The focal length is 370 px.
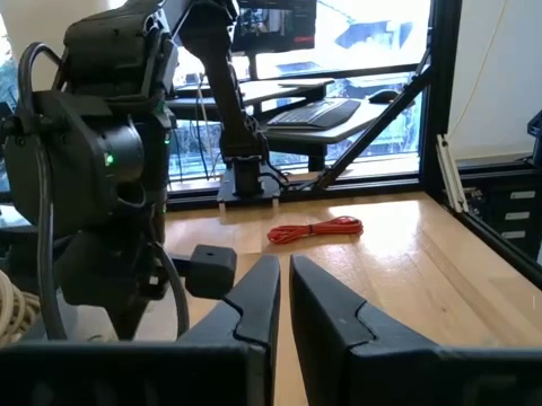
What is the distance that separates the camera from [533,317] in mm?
406

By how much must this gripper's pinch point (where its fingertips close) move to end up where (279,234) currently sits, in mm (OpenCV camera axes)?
(10, 30, 479)

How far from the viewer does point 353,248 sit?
56.0 cm

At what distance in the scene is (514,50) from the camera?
2.81m

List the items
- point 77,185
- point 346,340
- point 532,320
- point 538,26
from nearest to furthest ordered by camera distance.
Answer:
point 346,340 → point 77,185 → point 532,320 → point 538,26

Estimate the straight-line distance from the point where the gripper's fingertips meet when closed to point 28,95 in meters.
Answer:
0.18

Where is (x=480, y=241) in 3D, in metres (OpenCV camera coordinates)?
(0.308, 0.058, 0.556)

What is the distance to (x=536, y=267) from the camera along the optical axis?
48.3cm

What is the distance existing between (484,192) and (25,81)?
0.79 meters

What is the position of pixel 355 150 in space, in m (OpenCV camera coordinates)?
(0.166, -0.105, 0.743)

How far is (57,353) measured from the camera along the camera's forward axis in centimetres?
3.4

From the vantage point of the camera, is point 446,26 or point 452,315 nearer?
point 452,315

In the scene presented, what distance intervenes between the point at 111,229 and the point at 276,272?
0.20 meters

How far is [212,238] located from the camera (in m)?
0.62

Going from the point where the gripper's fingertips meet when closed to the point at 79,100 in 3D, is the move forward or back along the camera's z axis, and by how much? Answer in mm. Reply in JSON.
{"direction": "forward", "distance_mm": 98}

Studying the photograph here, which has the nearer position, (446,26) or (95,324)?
(95,324)

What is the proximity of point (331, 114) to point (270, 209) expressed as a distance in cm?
53.3

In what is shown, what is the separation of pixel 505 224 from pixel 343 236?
15.73 inches

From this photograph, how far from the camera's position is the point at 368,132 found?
728 mm

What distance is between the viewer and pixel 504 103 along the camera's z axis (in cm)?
296.2

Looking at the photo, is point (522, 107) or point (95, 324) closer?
point (95, 324)

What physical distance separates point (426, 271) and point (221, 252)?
0.31 m

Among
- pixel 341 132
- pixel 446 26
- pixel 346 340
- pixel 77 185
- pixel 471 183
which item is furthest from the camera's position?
pixel 341 132

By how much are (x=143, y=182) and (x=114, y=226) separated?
42mm

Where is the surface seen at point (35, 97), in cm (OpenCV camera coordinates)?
(-13.2, -5.9, 19.5)

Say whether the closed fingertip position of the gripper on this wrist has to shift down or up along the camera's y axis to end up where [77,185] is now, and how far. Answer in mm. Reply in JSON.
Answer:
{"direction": "up", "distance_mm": 30}

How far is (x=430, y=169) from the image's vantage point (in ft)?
2.37
